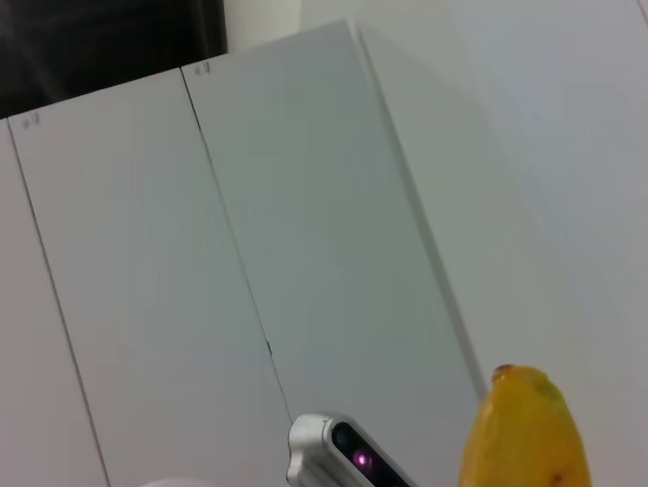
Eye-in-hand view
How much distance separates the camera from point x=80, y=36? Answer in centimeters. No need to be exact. Point x=80, y=36 sits 429 cm from the camera.
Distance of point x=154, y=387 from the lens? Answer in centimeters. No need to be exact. Measured from the camera, point x=154, y=387 is 143 cm away.
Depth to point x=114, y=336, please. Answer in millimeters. The z-distance from the camera to point x=114, y=336 is 1447 mm.
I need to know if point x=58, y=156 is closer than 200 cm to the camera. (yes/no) yes
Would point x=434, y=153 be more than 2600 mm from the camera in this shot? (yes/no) no
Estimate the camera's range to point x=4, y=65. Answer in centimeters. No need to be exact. From where the picture was taken, point x=4, y=65 is about 448 cm away.
